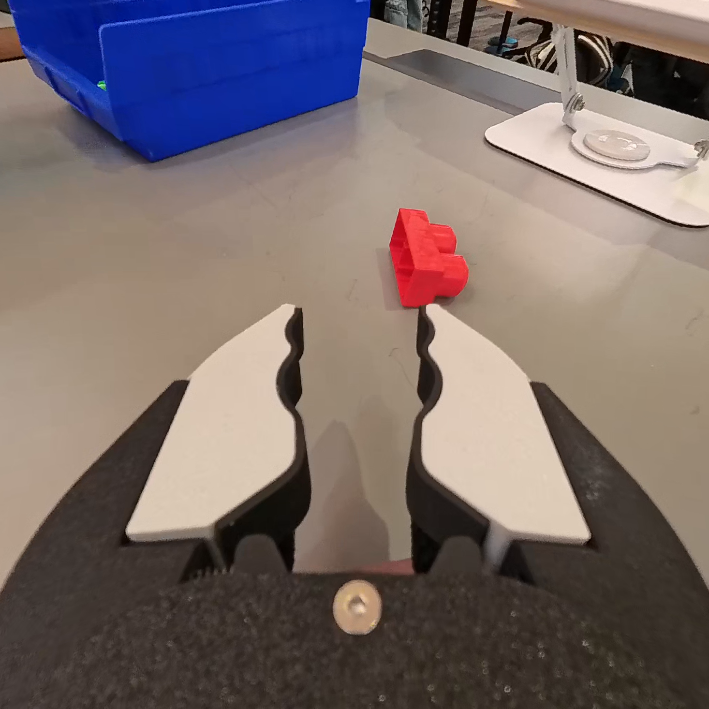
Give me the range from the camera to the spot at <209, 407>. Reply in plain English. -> About 3.4 inches from the camera.
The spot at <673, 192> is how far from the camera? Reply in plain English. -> Depth: 13.3 inches.
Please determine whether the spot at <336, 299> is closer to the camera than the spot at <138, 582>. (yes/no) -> No.
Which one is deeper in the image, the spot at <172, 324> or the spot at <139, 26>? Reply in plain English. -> The spot at <139, 26> is the farther one.
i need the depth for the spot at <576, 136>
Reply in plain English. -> Estimated at 15.4 inches.
